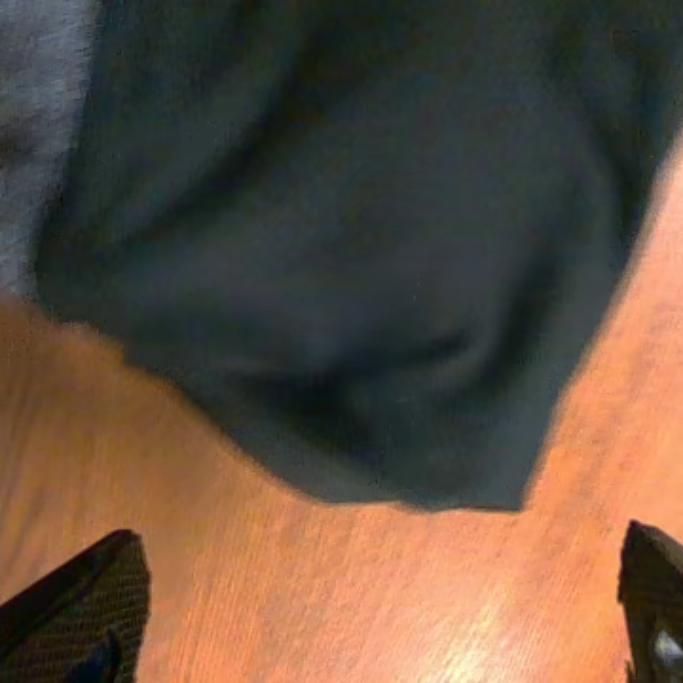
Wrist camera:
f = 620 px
Range to the black garment at (x=342, y=224)?

0.171 m

Tell me the sideways distance I'd have to cover to line up with the black garment at (x=342, y=224).

left: 0.006 m

Up or down in the image to point at the black garment at (x=342, y=224)?

up

